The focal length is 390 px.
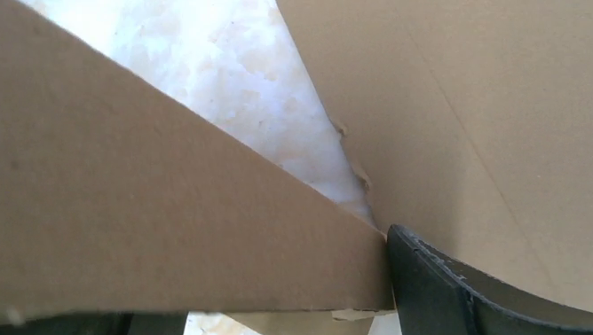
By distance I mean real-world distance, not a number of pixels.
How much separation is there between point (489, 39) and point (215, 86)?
16.7cm

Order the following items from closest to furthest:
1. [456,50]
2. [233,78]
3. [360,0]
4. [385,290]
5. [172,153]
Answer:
[172,153]
[385,290]
[456,50]
[360,0]
[233,78]

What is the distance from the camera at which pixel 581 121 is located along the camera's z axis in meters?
0.17

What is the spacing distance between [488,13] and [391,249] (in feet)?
0.47

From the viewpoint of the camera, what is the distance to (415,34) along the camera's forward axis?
8.43 inches

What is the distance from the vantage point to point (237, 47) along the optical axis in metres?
0.26

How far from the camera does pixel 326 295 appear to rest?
9.9cm

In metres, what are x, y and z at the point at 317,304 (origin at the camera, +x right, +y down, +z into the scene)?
(0.005, 0.034, 0.095)

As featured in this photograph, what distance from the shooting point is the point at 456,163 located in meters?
0.19

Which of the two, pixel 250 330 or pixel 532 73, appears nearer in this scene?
pixel 532 73

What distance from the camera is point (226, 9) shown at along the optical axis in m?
0.27

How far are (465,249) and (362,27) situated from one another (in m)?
0.14

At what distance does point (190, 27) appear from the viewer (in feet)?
0.92

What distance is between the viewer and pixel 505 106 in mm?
189

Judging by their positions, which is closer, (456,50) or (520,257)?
(520,257)

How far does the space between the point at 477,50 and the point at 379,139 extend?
68 mm

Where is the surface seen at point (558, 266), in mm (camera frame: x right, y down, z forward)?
(117, 44, 166)

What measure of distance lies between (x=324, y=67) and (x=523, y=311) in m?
0.18

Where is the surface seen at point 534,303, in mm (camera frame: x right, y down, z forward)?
(50, 28, 77)

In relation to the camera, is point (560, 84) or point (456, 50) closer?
point (560, 84)

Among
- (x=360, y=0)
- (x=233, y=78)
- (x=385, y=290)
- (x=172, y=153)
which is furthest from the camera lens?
(x=233, y=78)

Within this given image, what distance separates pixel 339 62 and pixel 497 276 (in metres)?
0.14

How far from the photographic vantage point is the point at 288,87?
24.0cm
